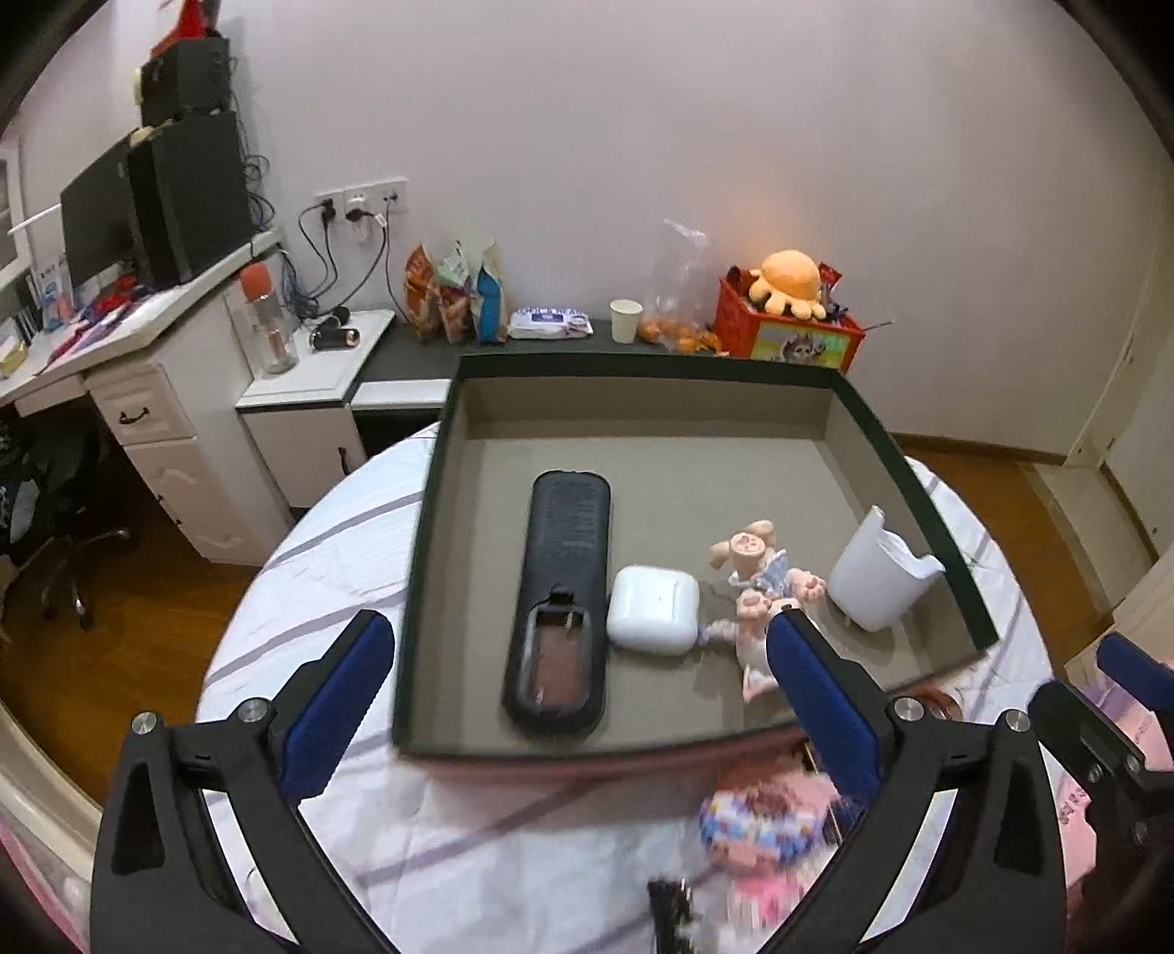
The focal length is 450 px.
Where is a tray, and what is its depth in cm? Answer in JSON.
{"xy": [703, 448], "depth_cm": 30.9}
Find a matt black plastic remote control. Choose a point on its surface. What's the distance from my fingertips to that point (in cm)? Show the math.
Where the fingertips would meet: at (575, 600), depth ≈ 13.1 cm
Matt black plastic remote control: at (552, 690), depth ≈ 17.8 cm
Ahead = object depth - fingertip depth = 17.8 - 13.1 = 4.7 cm
Right of the fingertips ≈ -1.0 cm
Down from the fingertips ≈ 5.3 cm
Total distance = sqrt(ahead^2 + right^2 + down^2) = sqrt(4.7^2 + (-1.0)^2 + 5.3^2) = 7.2 cm
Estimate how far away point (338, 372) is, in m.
0.860
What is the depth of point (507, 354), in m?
0.280
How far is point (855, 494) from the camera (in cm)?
27.9
